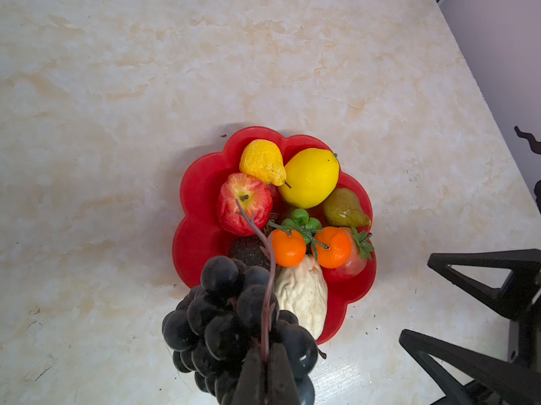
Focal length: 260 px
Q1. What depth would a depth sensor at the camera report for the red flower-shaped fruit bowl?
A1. About 29.8 cm

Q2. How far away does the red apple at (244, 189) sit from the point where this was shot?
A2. About 28.8 cm

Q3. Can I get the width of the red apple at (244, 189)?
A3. About 6.1 cm

